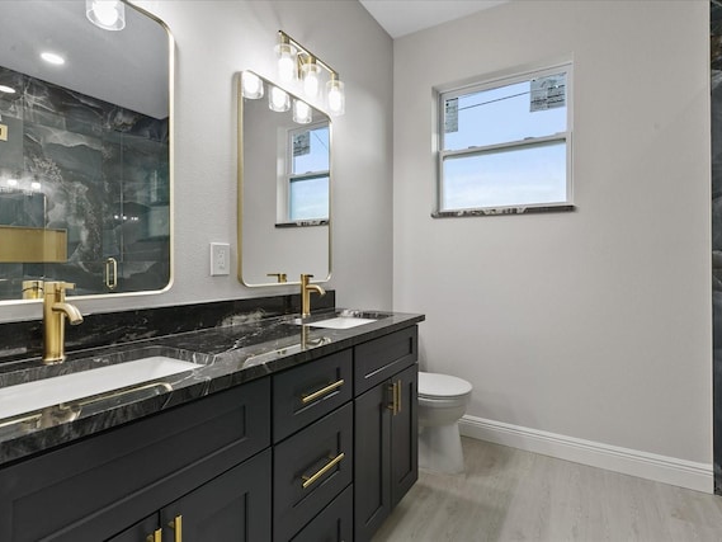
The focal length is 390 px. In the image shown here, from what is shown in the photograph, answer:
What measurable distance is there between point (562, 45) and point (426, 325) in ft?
6.33

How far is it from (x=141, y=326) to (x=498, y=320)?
78.5 inches

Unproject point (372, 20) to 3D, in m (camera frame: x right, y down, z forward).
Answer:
(0.08, -1.66, 2.59)

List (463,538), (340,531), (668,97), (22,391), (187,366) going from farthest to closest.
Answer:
(668,97) → (463,538) → (340,531) → (187,366) → (22,391)

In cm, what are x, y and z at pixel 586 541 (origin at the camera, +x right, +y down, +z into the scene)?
(94, 112, 158)

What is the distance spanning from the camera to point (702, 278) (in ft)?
6.26

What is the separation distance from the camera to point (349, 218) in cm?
238

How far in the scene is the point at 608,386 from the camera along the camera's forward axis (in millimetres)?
2154

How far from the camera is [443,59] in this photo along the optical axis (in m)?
2.66

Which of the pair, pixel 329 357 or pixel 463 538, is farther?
pixel 463 538

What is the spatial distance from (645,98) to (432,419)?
2.06 meters

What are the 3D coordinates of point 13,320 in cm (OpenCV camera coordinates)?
(-86, 12, 100)

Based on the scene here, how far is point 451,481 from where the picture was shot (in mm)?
2048

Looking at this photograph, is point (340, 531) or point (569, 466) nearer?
point (340, 531)

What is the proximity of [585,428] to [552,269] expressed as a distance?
939 mm

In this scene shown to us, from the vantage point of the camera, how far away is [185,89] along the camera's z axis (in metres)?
1.44

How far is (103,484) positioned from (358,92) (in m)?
2.35

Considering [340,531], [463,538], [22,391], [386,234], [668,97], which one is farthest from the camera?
[386,234]

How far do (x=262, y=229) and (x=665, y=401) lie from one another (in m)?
2.25

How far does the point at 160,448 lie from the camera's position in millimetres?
754

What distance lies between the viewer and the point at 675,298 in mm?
1972

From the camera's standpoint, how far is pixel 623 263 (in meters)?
2.10

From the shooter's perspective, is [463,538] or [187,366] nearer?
[187,366]
